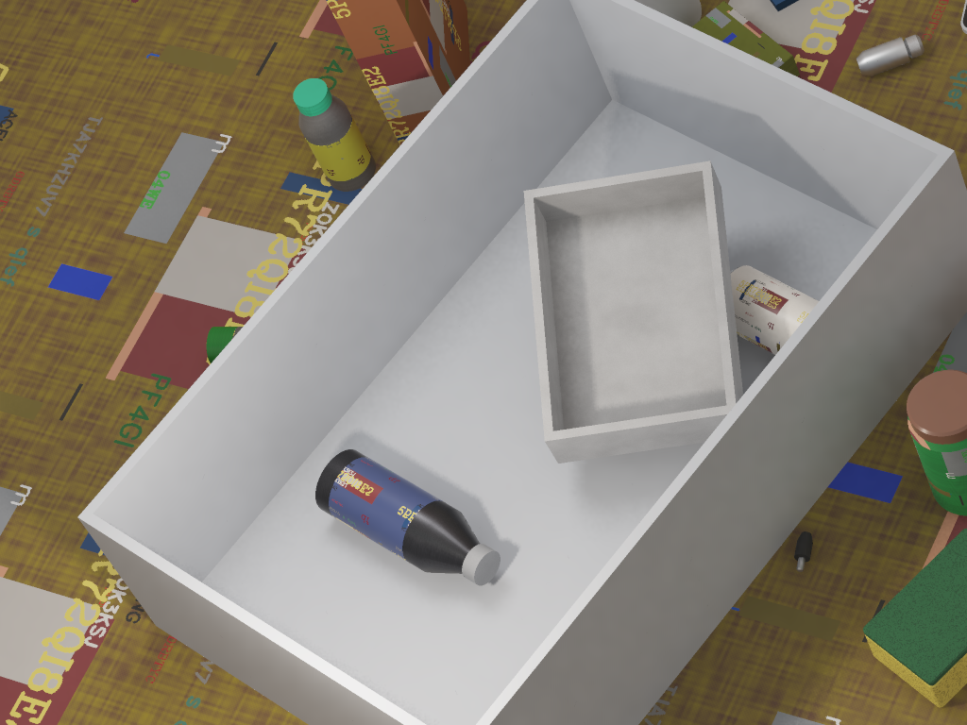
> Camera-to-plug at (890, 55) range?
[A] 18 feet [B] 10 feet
B
